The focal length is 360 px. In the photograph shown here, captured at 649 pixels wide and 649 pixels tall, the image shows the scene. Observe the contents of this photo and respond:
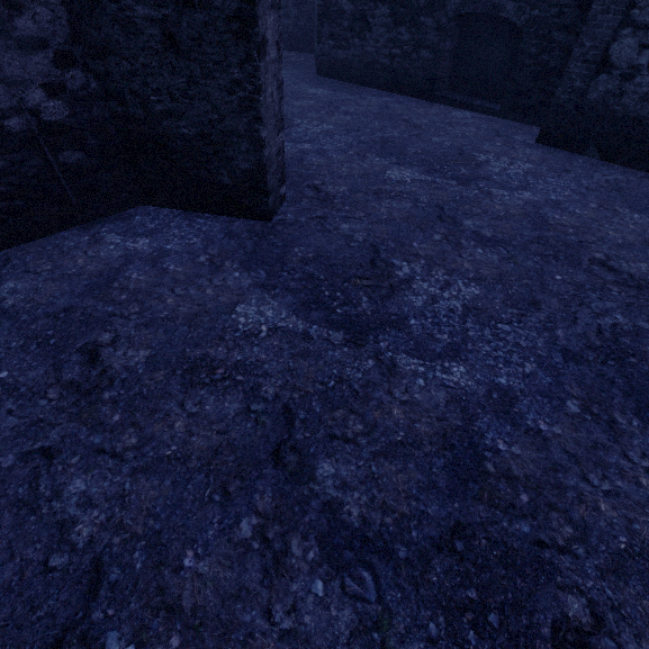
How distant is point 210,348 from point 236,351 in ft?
0.68

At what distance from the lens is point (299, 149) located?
573 cm

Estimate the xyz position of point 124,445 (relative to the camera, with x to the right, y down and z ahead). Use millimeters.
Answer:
(-1238, 751, 2177)

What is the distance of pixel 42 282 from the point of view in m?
3.25

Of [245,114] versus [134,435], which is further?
[245,114]

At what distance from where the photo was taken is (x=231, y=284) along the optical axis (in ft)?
10.9

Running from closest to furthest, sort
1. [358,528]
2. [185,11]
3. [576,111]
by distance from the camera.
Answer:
1. [358,528]
2. [185,11]
3. [576,111]

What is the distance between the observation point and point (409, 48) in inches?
296

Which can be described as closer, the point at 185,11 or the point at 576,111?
the point at 185,11

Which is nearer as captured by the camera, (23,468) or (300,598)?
(300,598)

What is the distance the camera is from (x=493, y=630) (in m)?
1.63

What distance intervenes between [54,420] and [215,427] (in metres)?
1.06

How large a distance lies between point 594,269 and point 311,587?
3.76m

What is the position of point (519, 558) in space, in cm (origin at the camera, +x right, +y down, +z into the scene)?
(98, 118, 184)

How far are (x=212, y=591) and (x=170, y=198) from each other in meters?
3.92

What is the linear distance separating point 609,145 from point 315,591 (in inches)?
271

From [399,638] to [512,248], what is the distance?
3.54m

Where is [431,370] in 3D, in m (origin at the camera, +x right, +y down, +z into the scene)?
(0.78, 0.34, 2.66)

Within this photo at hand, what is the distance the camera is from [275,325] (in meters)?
2.95

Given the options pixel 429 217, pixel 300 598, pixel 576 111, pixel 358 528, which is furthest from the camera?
pixel 576 111

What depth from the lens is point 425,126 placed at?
21.7 feet

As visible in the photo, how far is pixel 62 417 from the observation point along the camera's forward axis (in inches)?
90.4

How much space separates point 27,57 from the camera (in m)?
3.02
